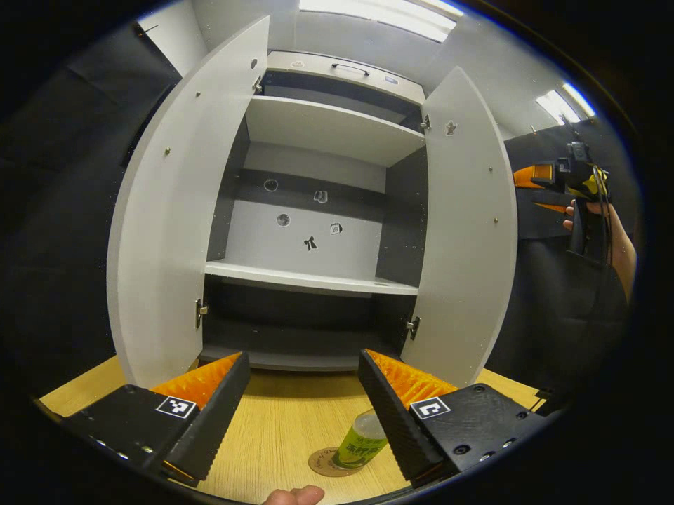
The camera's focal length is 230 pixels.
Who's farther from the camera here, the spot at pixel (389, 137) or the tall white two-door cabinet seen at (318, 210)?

tall white two-door cabinet seen at (318, 210)

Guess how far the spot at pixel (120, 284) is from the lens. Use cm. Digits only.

10.7

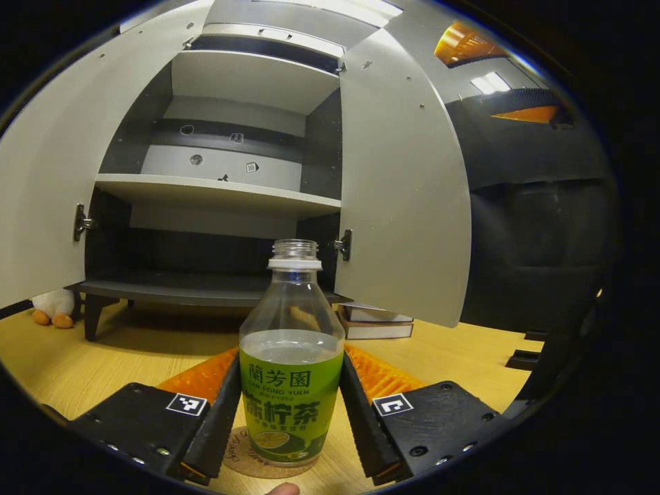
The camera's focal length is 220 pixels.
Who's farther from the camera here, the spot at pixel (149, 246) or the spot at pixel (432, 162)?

spot at pixel (149, 246)

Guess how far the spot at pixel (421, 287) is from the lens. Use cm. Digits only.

27.6

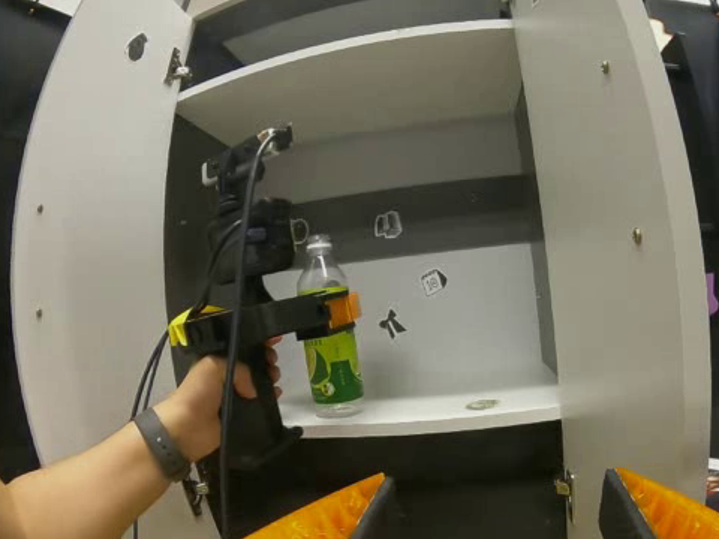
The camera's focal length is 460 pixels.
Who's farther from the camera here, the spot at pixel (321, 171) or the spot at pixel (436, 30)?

spot at pixel (321, 171)

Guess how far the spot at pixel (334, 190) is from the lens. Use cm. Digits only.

78.6

